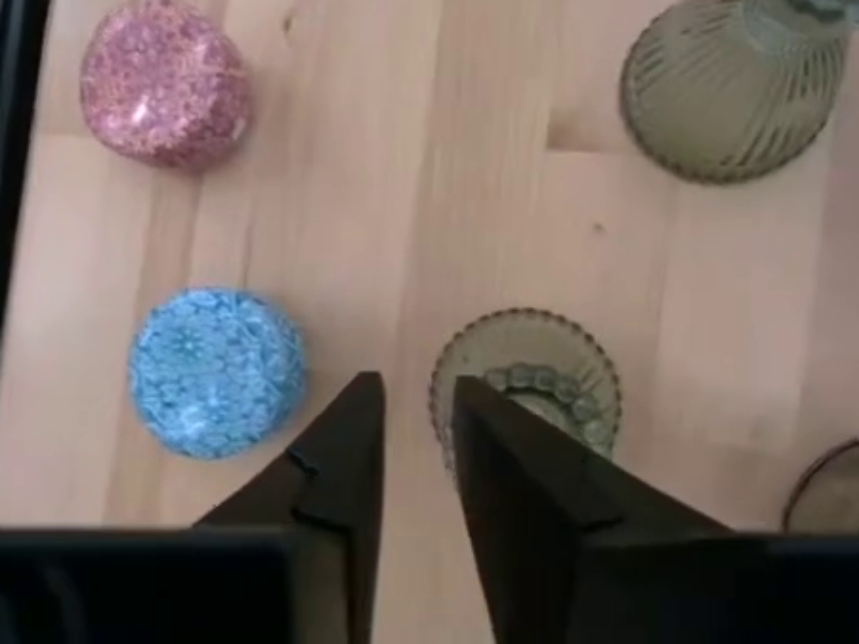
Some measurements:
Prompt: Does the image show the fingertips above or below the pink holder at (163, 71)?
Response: Below

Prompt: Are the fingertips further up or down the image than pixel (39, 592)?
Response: Up

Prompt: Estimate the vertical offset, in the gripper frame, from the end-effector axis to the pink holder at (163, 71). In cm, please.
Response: Up: 5.5 centimeters

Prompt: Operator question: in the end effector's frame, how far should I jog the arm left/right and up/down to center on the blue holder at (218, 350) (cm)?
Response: Left: 6.3 centimeters; down: 3.8 centimeters

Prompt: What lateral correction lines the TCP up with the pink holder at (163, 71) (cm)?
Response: Left: 8.7 centimeters

